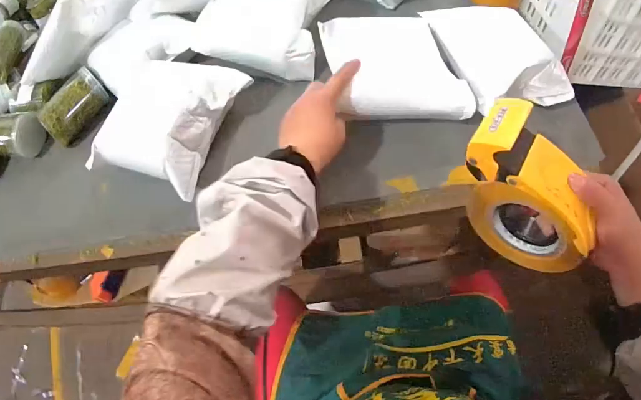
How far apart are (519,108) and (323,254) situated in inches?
30.36

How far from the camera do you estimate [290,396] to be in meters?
0.527

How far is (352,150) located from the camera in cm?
52.6

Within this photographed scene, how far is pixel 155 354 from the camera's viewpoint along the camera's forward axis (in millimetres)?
233

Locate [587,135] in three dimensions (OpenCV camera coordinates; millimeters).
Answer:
(435, -109, 511)

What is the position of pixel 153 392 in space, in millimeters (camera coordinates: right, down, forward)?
(-113, 126, 213)

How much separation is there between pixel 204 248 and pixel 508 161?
262 mm

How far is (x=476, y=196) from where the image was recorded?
1.225ft

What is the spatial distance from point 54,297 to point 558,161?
1111 mm

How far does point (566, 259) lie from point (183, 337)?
0.350m

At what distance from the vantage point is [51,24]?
1.527 feet

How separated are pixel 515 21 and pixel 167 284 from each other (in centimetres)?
58.5

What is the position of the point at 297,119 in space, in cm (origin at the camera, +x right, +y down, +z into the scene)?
(-2.7, -9.2, 43.3)

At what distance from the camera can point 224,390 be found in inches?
9.39

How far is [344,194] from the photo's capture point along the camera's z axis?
49.9 centimetres

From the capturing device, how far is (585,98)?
767mm

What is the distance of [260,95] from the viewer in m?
0.570
